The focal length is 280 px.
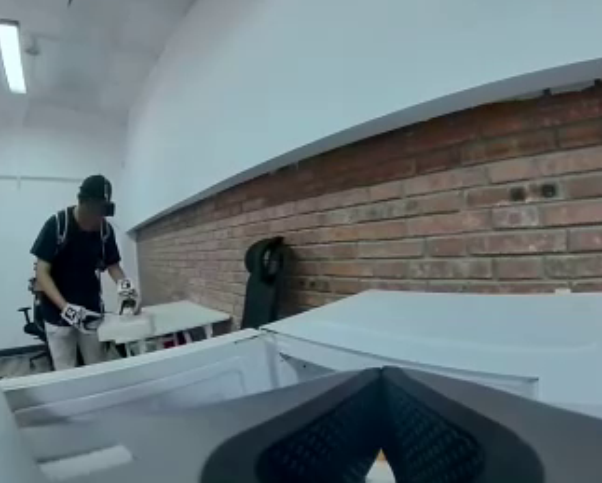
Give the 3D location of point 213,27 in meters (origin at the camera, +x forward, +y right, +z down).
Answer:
(1.504, -0.610, -1.275)

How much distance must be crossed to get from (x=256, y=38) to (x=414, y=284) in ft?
3.957

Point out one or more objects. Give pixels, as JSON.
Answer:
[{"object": "person", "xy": [79, 282]}]

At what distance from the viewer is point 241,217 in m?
1.459

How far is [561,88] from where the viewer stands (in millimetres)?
388

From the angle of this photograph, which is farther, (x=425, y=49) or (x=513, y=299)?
(x=425, y=49)

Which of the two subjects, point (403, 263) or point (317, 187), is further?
point (317, 187)

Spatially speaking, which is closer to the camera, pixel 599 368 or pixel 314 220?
pixel 599 368

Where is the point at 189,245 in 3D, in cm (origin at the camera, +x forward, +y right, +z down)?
(207.6, -81.0, 2.9)

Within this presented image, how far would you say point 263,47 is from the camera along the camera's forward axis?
1.055 metres

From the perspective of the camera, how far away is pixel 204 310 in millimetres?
1759

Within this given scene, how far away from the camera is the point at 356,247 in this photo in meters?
0.892

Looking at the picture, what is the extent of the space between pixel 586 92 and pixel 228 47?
5.053 feet

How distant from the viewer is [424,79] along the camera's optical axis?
21.33 inches

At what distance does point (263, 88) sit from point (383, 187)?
63.6 cm

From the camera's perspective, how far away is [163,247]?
8.743 ft

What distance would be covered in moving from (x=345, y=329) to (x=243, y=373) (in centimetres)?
15.2

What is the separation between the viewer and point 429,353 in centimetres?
23.4
